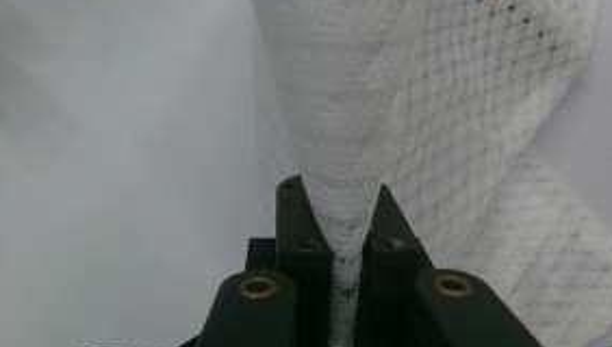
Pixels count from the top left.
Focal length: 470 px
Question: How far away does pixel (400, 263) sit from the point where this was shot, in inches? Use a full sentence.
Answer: Looking through the camera, pixel (400, 263) is about 3.1 inches away.

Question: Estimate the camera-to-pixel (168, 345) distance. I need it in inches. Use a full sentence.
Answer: The distance from the camera to pixel (168, 345) is 6.3 inches.

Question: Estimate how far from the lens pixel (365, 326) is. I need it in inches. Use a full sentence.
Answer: From the viewpoint of this photo, pixel (365, 326) is 3.2 inches away.

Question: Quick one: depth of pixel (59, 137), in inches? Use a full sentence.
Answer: Relative to the camera, pixel (59, 137) sits at a depth of 8.7 inches.

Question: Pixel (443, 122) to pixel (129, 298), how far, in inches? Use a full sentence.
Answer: A straight line from pixel (443, 122) to pixel (129, 298) would be 5.2 inches long.

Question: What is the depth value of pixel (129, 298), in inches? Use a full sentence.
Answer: The distance from the camera to pixel (129, 298) is 6.8 inches.

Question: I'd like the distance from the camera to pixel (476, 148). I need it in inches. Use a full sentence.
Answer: Measured from the camera, pixel (476, 148) is 6.6 inches away.

